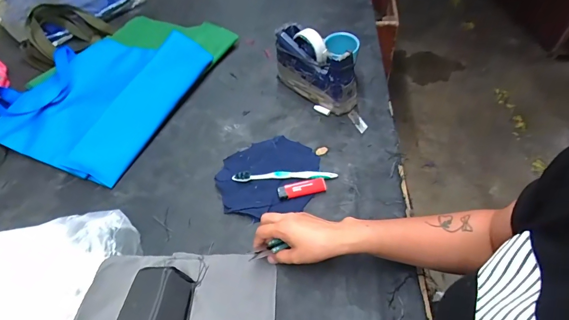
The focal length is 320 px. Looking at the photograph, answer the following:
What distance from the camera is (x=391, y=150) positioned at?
59.2cm

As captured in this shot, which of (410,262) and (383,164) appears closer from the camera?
(410,262)

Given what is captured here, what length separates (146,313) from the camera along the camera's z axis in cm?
38.5

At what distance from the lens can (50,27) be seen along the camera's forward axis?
3.022ft

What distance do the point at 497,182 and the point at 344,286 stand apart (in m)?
1.346

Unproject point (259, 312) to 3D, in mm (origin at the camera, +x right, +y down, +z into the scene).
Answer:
(-33, 201, 426)

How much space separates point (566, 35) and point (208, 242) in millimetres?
2337

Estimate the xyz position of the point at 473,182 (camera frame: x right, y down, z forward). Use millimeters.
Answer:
(867, 103, 1487)

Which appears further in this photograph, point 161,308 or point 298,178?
point 298,178

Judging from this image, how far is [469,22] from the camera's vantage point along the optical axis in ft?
7.309

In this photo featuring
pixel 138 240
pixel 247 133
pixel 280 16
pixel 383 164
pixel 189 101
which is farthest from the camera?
pixel 280 16

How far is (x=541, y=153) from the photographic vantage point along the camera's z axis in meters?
1.533

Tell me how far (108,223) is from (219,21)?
2.730 feet

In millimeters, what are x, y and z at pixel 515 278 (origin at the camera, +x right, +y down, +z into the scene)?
(162, 84, 227)

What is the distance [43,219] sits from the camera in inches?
22.20

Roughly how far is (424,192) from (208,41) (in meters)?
1.186

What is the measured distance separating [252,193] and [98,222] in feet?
0.805

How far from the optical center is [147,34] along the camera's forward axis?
2.962 feet

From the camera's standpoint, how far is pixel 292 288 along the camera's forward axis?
0.446m

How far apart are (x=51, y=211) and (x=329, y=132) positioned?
0.524 metres

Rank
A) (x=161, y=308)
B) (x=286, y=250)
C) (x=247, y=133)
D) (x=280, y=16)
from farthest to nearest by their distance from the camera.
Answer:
(x=280, y=16) → (x=247, y=133) → (x=286, y=250) → (x=161, y=308)

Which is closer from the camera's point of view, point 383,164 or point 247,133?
point 383,164

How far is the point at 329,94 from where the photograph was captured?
2.096 feet
